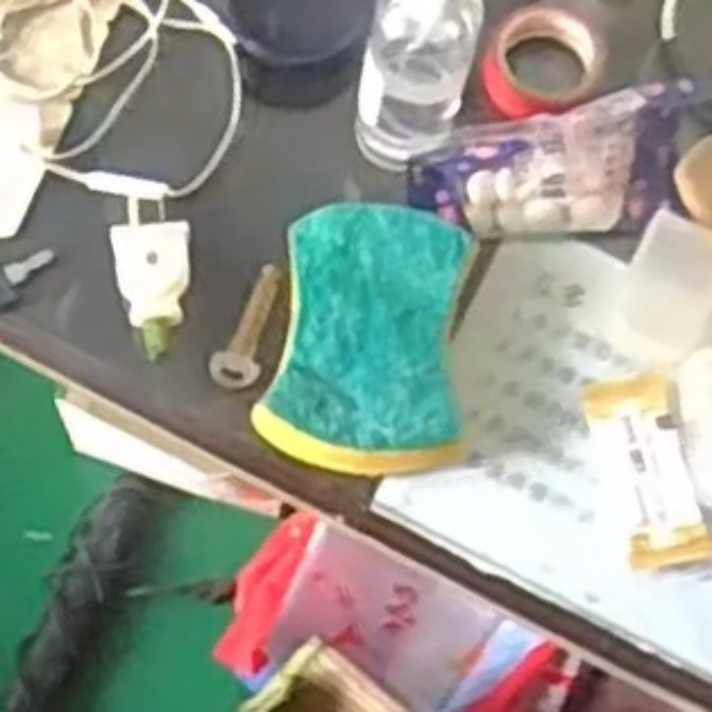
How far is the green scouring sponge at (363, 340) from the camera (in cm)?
57.7
